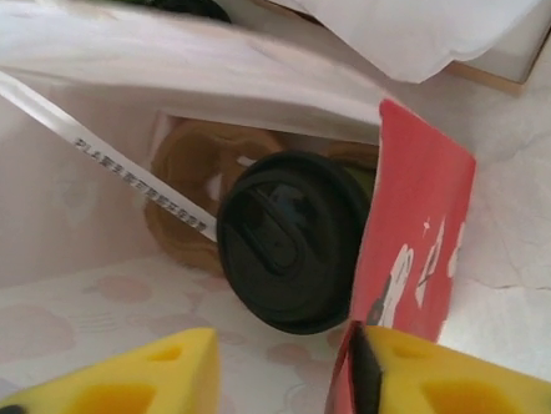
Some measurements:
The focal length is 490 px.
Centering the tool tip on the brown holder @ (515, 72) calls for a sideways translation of fourteen centimetres right.
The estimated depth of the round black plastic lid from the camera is twenty-three centimetres.
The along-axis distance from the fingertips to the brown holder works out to twenty-one centimetres.
